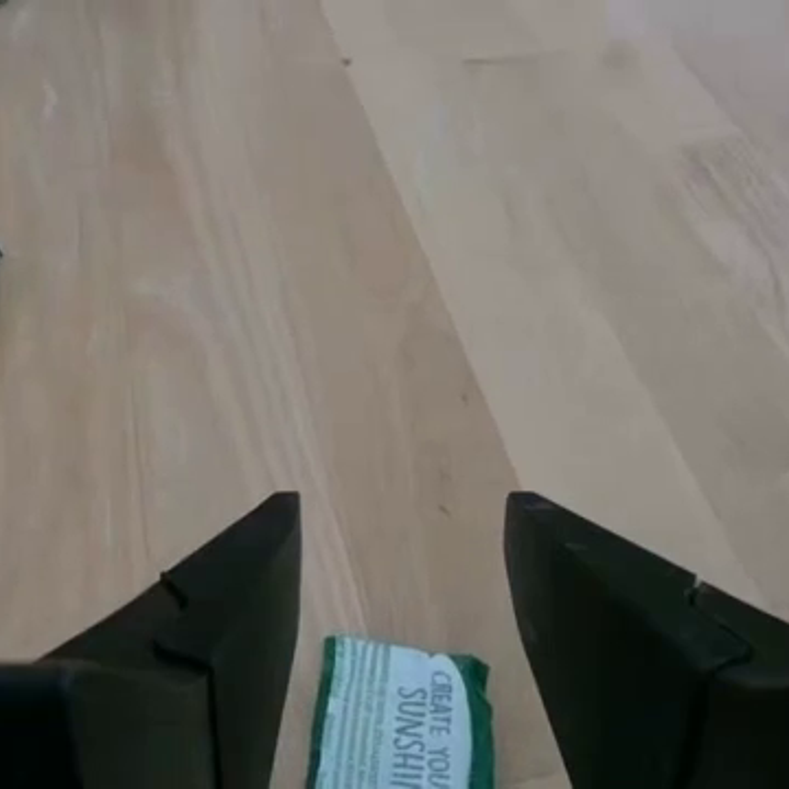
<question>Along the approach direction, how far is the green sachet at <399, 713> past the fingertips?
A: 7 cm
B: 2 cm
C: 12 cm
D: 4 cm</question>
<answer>B</answer>
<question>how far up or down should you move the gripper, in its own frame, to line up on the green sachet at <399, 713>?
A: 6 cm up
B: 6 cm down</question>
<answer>B</answer>
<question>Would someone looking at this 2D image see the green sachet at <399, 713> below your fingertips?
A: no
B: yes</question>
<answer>B</answer>
